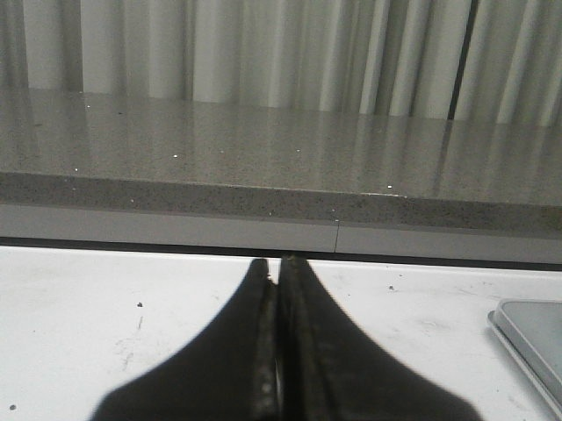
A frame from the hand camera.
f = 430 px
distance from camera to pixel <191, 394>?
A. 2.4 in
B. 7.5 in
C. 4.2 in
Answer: A
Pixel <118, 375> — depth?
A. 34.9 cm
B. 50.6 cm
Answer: A
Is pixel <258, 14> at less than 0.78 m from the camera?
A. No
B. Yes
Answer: A
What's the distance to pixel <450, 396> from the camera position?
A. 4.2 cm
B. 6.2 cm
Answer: B
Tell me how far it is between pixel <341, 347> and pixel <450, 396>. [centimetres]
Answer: 1.9 cm
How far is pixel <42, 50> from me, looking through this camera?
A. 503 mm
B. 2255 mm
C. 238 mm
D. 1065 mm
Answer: D
